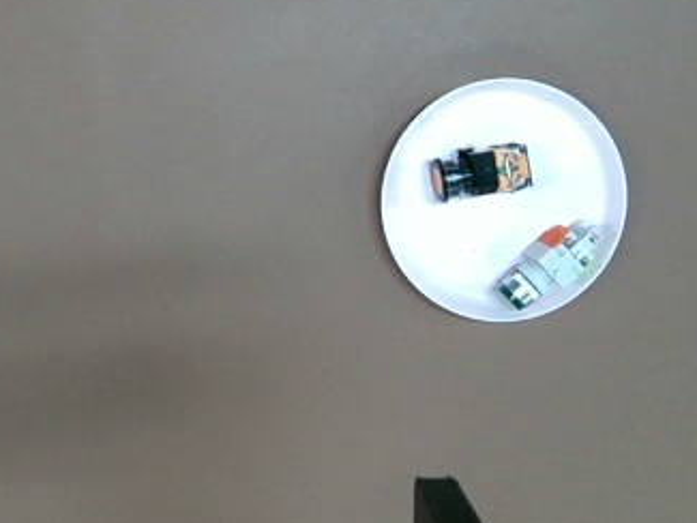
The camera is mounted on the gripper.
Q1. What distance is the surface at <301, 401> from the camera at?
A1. That's 26.5 inches.

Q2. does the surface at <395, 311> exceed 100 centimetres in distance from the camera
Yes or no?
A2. no

